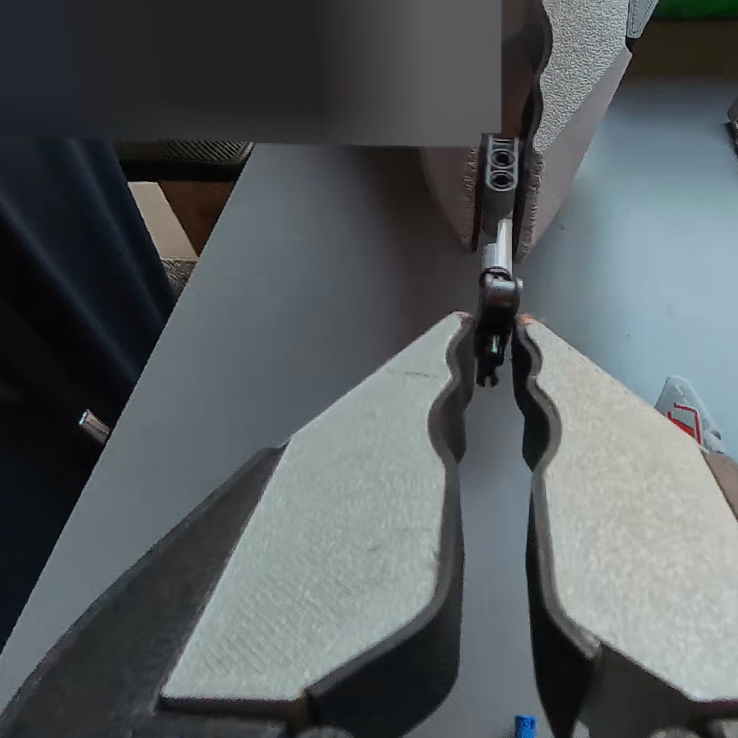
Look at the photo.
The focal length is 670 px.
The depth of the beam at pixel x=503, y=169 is 16 cm.
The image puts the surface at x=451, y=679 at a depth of 8 cm.
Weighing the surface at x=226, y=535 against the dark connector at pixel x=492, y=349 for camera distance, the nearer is the surface at x=226, y=535.
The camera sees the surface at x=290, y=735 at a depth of 6 cm.
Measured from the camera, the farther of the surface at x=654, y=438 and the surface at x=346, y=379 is the surface at x=346, y=379.
